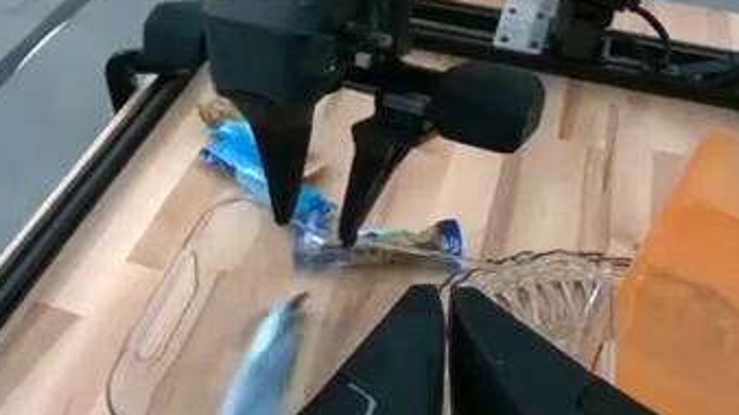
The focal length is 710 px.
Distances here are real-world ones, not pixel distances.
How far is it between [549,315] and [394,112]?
271 mm

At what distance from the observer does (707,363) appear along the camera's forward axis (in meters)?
0.493

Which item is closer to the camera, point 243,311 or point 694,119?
point 243,311

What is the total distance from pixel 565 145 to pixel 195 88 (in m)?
0.356

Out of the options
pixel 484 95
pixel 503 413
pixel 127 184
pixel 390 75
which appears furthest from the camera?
pixel 127 184

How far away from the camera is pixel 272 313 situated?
520 millimetres

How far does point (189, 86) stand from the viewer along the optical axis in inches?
27.08

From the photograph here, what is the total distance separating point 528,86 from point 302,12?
9.7 cm

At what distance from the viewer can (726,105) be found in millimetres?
681

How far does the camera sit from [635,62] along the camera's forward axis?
701mm

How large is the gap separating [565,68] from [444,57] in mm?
122

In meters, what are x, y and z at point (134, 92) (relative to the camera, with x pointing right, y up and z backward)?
(-0.227, 0.111, -0.686)

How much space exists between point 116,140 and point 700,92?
553mm

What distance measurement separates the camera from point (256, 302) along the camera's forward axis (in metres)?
0.527

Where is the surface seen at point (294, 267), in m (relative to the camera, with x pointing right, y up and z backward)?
(-0.058, -0.046, -0.548)

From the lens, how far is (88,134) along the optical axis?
1847 millimetres

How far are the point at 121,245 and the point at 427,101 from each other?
1.139 feet

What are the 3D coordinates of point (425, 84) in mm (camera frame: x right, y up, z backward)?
(25, 54, -310)

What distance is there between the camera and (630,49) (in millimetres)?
714

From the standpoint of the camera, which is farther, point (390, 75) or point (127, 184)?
point (127, 184)

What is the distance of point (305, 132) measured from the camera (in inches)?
13.81

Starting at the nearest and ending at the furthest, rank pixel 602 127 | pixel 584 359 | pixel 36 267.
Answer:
1. pixel 584 359
2. pixel 36 267
3. pixel 602 127

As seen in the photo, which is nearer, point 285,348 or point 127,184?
point 285,348
